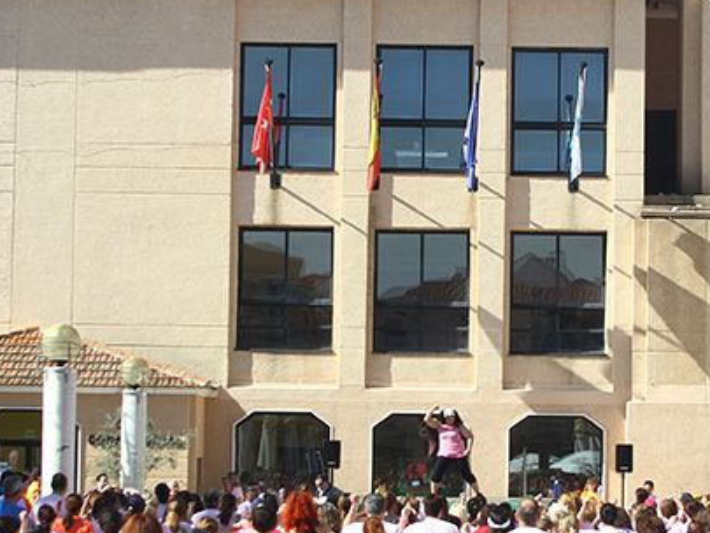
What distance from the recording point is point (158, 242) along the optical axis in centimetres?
3917

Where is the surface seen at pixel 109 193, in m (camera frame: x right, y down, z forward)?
(-4.92, -1.46, 39.15)

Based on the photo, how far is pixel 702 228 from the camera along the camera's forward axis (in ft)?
127

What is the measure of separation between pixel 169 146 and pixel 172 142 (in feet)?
0.33

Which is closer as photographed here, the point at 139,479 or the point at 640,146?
the point at 139,479

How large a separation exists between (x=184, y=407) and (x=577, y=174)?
9.08 m

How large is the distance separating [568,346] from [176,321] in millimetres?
7975

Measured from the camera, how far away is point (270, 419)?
39.1 metres

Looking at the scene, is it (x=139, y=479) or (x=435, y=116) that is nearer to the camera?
(x=139, y=479)

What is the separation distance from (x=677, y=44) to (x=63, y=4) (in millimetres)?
13133

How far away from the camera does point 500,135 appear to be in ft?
128

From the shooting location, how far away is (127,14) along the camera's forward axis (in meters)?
39.4

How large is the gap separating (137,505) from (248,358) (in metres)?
22.5

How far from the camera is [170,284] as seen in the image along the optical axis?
39.1m

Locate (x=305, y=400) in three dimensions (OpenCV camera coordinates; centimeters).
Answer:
(-98, 270, 3883)

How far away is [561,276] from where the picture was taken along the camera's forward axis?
128 feet

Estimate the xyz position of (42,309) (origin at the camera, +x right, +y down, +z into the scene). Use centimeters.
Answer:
(-624, 86, 3913)

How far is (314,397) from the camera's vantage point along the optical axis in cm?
3884

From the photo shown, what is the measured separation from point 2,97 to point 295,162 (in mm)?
6010

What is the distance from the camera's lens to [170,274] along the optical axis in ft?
128
